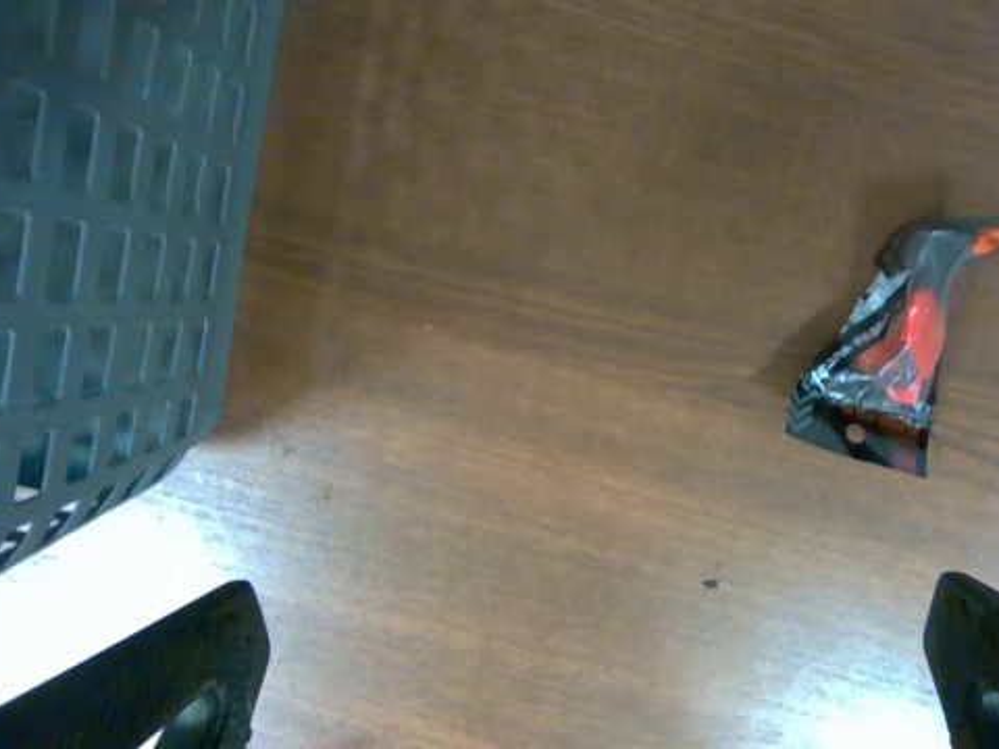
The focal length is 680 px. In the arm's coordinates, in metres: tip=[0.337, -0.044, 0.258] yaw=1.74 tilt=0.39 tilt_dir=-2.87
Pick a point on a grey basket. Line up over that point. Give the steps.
Grey basket: pixel (103, 94)
Where the gripper would land: (621, 407)
Error right in the picture ≈ -0.175 m
Error up in the picture ≈ 0.118 m
Picture right, in the arm's axes = (cos(yaw), sin(yaw)) = (cos(1.74), sin(1.74)) = (-0.168, 0.986)
Picture up, in the arm's axes = (-sin(yaw), cos(yaw)) = (-0.986, -0.168)
Move = error right × picture right + error up × picture up = -0.175 × (-0.168, 0.986) + 0.118 × (-0.986, -0.168) = (-0.087, -0.192) m
Goal = tip + move = (0.337, -0.044) + (-0.087, -0.192) = (0.250, -0.236) m
Length of the move = √((-0.087)² + (-0.192)²) = 0.211 m
Lined up before the move (within 0.02 m)? 0.211 ≥ 0.02, so no
